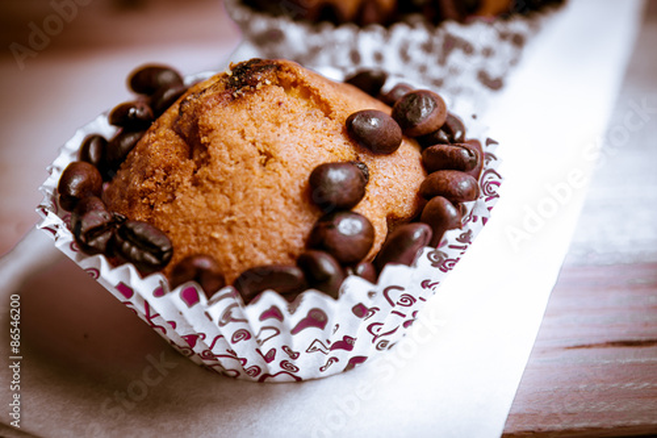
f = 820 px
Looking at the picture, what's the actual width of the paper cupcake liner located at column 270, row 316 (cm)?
6.1 cm
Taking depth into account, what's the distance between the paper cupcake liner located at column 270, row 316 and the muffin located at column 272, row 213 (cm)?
1.7 cm
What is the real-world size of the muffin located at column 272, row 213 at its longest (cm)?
7.1 cm
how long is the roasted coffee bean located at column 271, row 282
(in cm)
1.0 cm
